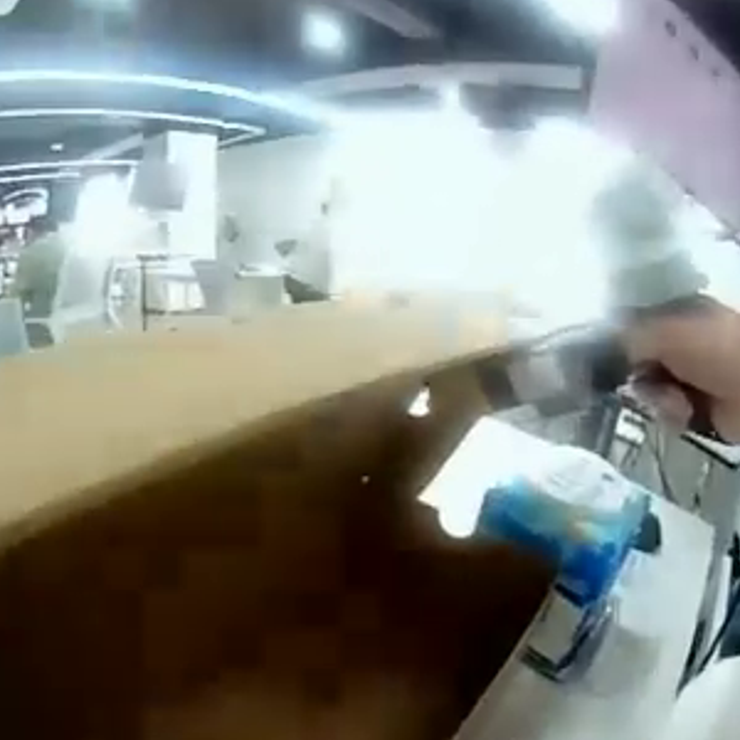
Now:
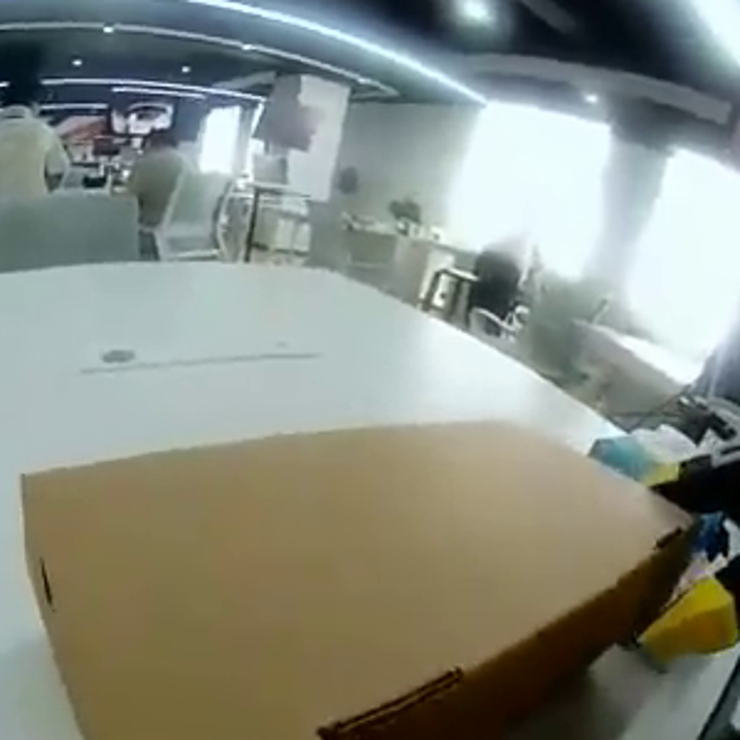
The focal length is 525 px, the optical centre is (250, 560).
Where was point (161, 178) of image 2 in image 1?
[46, 267]
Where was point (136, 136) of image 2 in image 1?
[18, 226]
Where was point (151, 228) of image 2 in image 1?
[43, 318]
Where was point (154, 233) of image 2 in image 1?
[47, 322]
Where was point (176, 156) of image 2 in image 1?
[58, 240]
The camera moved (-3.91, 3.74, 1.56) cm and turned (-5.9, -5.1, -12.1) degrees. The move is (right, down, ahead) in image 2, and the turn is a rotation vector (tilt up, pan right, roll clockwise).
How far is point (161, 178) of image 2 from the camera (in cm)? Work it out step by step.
Match in image 1: (46, 267)
Lens distortion: too large to triangulate
Estimated depth ≈ 209.7 cm
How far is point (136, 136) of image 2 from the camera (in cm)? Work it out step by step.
Match in image 1: (18, 226)
Lens distortion: too large to triangulate
Estimated depth ≈ 236.2 cm
